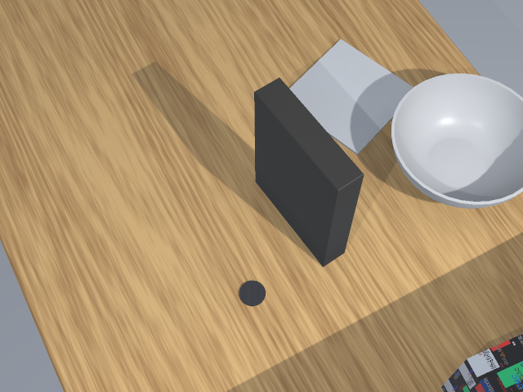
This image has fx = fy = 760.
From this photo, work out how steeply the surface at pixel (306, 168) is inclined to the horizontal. 90°
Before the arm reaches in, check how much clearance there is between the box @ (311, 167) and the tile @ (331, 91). 67 millimetres
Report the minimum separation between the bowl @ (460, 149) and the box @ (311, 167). 79 millimetres
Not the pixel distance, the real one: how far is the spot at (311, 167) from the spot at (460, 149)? 236 millimetres
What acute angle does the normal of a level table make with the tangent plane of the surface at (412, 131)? 42°
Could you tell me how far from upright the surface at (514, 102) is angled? 14°
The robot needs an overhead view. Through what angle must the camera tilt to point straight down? 27°
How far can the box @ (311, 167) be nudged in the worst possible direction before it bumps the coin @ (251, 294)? 57 millimetres
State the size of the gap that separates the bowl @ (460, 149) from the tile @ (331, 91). 29 millimetres
